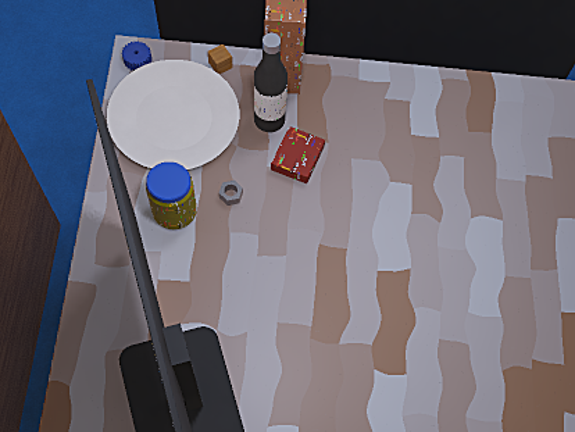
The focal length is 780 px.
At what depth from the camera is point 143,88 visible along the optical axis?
1559 millimetres

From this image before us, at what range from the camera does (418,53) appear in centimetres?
214.0

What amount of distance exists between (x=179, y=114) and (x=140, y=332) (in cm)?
44.2

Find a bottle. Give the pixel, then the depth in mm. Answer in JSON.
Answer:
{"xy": [270, 86], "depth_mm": 1409}

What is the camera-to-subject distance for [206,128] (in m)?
1.529

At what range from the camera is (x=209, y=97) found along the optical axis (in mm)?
1558

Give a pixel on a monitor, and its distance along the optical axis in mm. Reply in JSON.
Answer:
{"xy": [146, 388], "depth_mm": 1290}

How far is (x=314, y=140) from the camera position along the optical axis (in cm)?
150.0

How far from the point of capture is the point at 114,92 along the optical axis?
5.060ft

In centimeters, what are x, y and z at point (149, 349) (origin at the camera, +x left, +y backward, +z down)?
(23.4, -132.0, 22.5)

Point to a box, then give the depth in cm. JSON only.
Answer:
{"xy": [297, 154], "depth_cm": 148.5}

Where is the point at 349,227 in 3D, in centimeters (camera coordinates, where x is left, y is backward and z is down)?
(-11.4, -145.0, 2.1)

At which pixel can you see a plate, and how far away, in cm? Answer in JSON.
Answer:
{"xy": [172, 114], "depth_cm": 154.0}

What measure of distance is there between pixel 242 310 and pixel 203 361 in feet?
0.381

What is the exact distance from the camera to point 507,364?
1.340 metres

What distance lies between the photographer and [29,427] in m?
2.183
